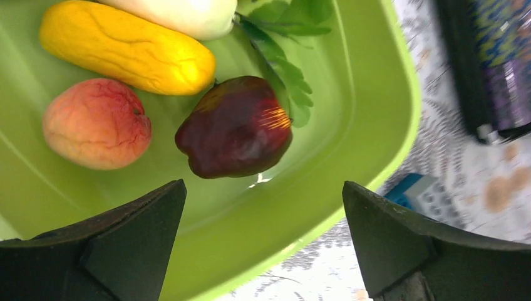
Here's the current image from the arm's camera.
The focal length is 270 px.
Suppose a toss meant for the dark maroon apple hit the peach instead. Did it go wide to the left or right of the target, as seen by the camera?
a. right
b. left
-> b
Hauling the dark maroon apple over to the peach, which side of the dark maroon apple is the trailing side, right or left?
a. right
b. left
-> a
